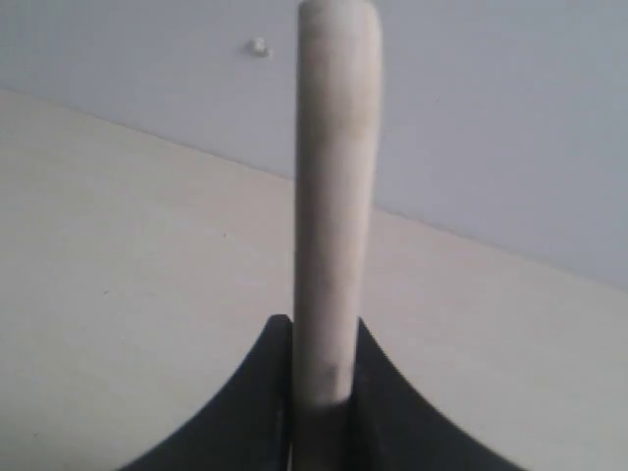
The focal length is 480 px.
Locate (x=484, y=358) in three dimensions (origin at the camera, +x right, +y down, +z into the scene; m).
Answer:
(0.132, 0.109, 0.376)

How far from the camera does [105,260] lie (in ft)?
1.246

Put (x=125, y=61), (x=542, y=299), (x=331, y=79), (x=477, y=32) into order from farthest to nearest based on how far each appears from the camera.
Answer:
(x=125, y=61) > (x=542, y=299) > (x=477, y=32) > (x=331, y=79)

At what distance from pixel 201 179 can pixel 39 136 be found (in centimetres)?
17.3

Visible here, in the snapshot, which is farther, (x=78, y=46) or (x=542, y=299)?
(x=78, y=46)

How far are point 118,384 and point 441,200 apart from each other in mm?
333

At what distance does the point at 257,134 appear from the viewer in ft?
1.668

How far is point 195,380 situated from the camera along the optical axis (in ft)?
1.022

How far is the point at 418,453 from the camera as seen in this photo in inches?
2.56

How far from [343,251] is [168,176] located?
0.442 metres

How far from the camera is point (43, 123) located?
52.4 cm

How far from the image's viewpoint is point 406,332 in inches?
15.02

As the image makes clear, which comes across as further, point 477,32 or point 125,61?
point 125,61

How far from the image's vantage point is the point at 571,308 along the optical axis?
1.460 ft

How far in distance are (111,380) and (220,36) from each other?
0.318 m

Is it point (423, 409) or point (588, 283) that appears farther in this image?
point (588, 283)

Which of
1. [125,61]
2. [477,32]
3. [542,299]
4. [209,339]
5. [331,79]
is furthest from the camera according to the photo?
[125,61]

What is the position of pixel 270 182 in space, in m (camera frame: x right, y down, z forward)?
(-0.045, -0.037, 0.516)

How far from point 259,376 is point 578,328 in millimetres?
420

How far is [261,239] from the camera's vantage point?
1.430 feet

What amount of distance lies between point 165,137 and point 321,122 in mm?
511

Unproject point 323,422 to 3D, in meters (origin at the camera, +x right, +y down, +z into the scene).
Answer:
(0.002, 0.037, 0.088)

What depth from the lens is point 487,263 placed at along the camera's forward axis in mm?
475
